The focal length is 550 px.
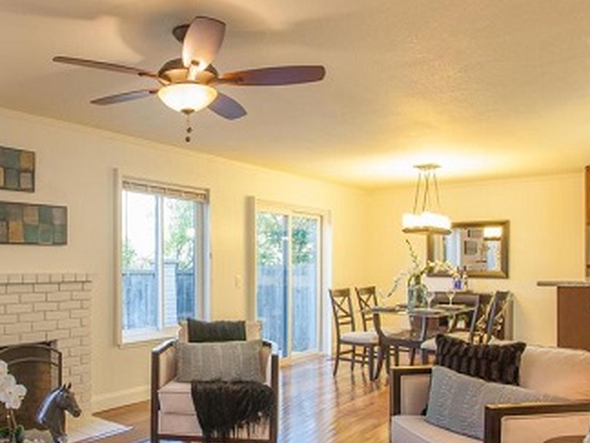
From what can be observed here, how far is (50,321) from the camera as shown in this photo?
394 centimetres

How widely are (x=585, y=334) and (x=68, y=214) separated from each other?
403 centimetres

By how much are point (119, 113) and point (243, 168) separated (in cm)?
219

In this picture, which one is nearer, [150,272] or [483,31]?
[483,31]

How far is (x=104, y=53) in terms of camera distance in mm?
2894

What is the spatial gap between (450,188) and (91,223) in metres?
5.21

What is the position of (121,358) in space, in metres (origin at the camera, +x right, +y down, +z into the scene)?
(-1.52, 1.20, 4.61)

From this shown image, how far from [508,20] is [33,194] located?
325 cm

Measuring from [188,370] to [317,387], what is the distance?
2289 millimetres

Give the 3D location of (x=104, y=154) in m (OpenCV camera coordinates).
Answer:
(-1.63, -0.58, 4.57)

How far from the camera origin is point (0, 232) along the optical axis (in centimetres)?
374

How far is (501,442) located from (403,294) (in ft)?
20.5

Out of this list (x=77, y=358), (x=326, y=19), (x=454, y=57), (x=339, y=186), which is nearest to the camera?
(x=326, y=19)

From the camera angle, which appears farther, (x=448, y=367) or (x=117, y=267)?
(x=117, y=267)

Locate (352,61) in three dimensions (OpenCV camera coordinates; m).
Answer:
(0.29, -0.88, 3.27)

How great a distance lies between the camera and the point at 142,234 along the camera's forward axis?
16.5 feet

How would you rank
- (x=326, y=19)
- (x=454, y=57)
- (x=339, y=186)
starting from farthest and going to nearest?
1. (x=339, y=186)
2. (x=454, y=57)
3. (x=326, y=19)

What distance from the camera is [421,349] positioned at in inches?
207

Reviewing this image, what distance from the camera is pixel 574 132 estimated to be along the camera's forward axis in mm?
5200

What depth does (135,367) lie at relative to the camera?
4741mm

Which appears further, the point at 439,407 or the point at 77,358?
the point at 77,358

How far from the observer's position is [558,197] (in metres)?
7.38

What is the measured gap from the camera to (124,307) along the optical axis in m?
4.77
